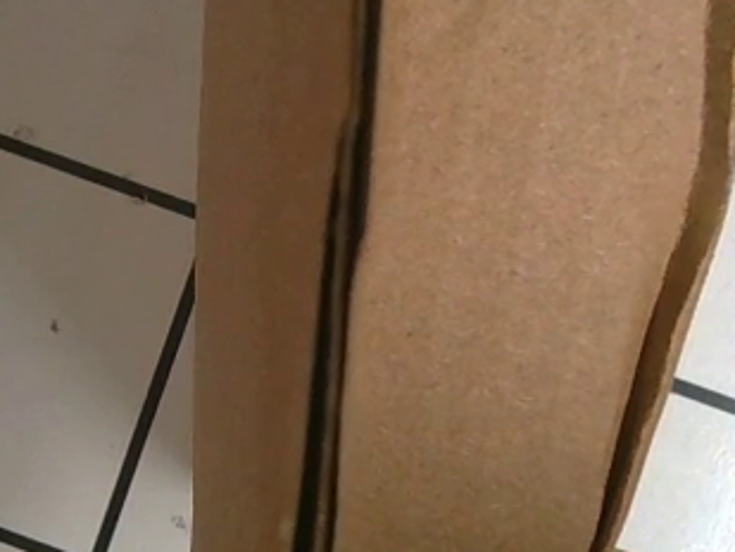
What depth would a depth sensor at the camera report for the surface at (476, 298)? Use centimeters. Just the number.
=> 7.2
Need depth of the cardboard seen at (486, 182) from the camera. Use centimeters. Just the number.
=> 7.0
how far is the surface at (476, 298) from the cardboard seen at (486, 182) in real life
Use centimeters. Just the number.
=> 0.9
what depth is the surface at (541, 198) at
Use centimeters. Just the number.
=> 7.2
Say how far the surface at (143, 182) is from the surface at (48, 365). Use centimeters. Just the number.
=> 5.5
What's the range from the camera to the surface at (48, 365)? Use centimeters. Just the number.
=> 25.0
